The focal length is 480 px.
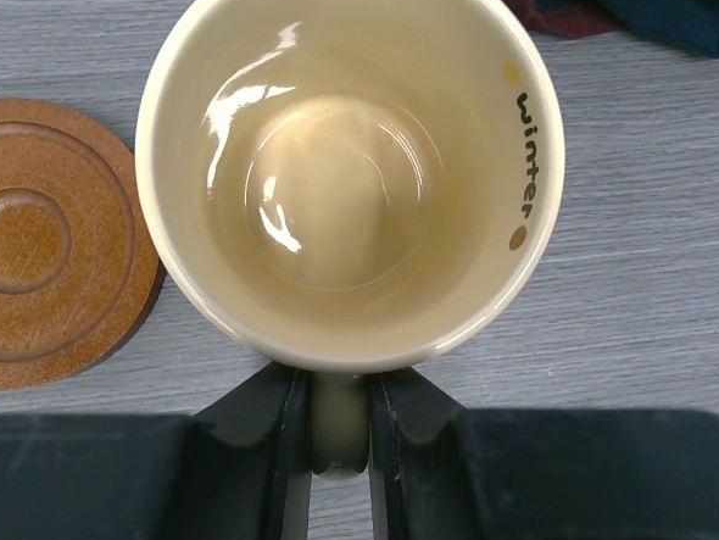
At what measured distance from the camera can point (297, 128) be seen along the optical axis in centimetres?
13.7

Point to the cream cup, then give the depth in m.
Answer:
[343,165], 0.139 m

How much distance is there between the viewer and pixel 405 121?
0.441 ft

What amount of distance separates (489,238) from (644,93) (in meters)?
0.156

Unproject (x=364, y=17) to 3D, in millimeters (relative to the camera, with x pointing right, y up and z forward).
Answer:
(1, 58, 111)

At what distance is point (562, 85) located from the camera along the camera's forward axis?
21.0cm

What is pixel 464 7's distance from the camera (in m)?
0.100

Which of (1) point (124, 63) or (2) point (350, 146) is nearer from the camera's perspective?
(2) point (350, 146)

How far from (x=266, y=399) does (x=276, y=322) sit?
0.84 inches

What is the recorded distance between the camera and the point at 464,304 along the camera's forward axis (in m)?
0.102

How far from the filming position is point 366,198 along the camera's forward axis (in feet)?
0.460

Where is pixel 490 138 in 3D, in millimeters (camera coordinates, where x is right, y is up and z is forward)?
(31, 31, 113)

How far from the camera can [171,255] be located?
90 mm

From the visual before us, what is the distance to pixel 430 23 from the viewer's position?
10.7cm

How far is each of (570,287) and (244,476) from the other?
7.31 inches

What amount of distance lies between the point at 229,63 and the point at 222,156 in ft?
0.075

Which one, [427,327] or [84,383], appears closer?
[427,327]

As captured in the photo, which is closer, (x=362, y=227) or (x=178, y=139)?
(x=178, y=139)
